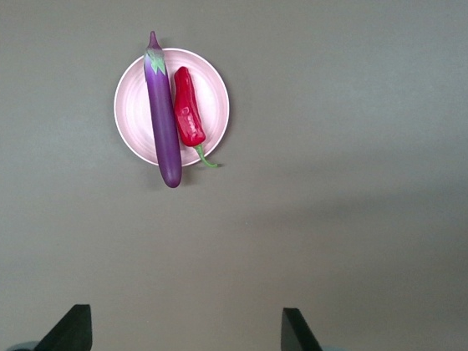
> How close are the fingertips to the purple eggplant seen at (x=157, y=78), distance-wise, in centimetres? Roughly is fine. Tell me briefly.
The purple eggplant is 44 cm away.
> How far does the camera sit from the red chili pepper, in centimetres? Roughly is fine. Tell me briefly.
Maybe 53 cm.
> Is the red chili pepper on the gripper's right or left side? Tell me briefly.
That's left.
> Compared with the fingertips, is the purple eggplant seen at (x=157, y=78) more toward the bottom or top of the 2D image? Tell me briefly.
The purple eggplant seen at (x=157, y=78) is closer to the top edge than the fingertips.
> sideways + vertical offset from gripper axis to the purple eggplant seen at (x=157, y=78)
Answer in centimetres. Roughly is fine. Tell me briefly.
The gripper should go 7 cm left and 23 cm up.
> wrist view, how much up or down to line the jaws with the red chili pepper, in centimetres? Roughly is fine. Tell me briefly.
Shift 18 cm up to line up.
